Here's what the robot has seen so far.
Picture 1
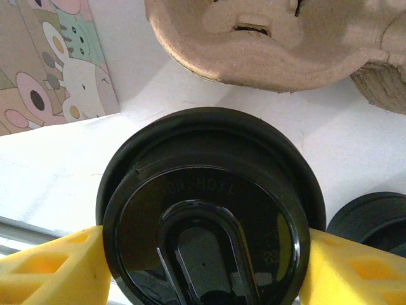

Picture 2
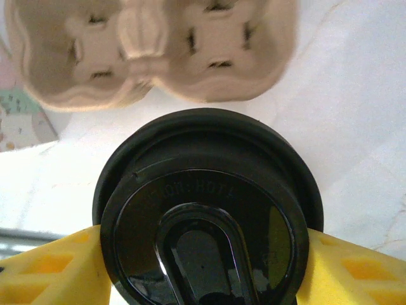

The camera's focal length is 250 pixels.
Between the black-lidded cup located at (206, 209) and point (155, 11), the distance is 15.7 cm.
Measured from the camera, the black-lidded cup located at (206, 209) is 7.8 cm away.
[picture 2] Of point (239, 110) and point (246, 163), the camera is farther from point (239, 110).
